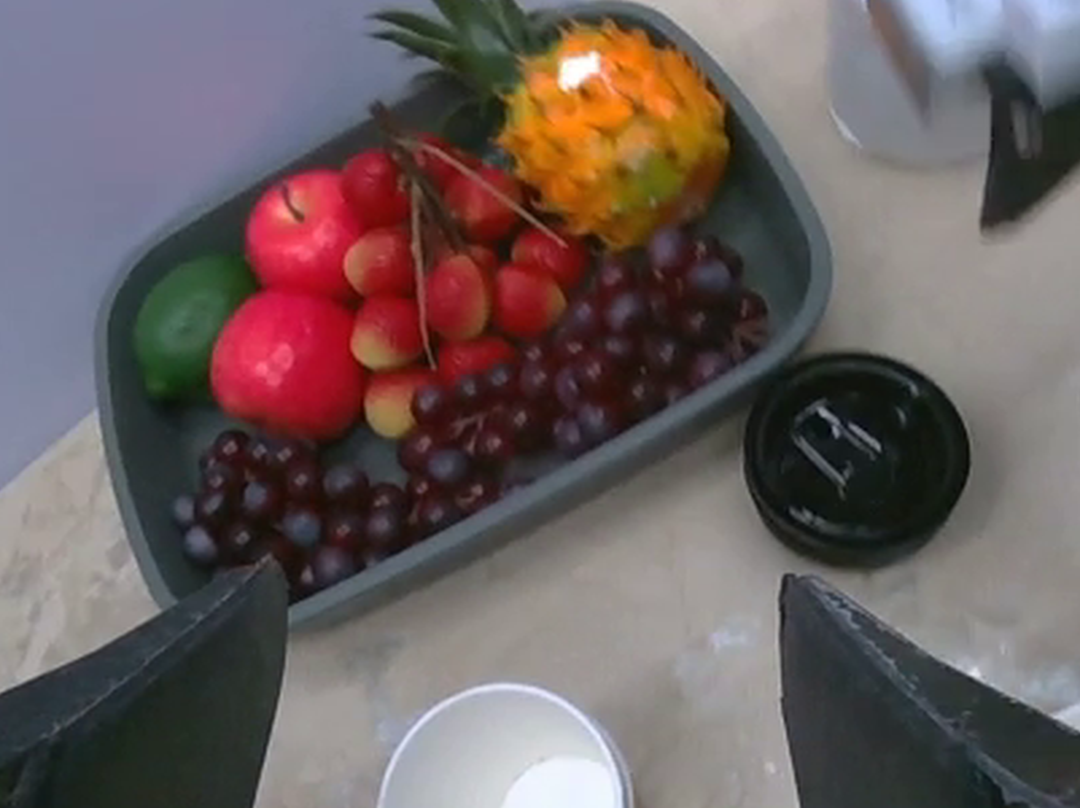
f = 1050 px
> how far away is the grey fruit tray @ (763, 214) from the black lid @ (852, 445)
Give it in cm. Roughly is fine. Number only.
14
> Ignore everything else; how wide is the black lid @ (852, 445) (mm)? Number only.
89
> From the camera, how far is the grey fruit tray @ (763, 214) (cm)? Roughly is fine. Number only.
53
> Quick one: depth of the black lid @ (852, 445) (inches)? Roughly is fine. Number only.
18
